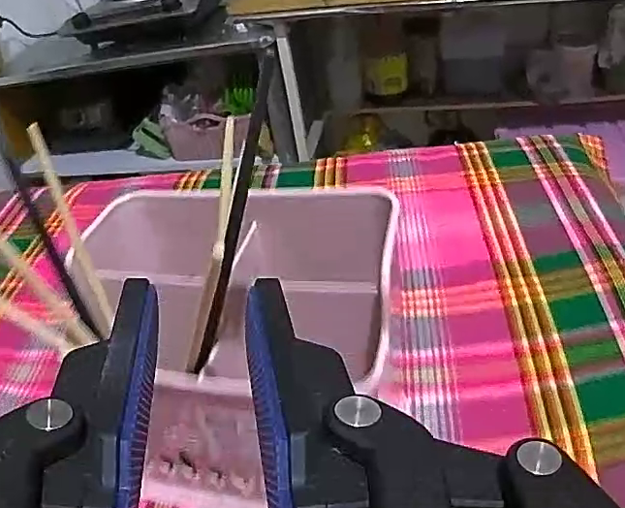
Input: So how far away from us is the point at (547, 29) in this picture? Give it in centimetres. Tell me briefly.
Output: Depth: 134.9 cm.
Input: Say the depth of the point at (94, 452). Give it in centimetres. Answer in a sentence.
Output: That's 7.7 cm.
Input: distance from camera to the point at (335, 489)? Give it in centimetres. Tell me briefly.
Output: Approximately 7.6 cm.
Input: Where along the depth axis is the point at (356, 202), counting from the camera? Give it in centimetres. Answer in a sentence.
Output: Its depth is about 27.4 cm.
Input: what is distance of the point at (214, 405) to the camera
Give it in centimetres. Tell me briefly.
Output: Approximately 23.6 cm.
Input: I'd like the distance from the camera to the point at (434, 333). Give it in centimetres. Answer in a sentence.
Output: It's 38.3 cm away.
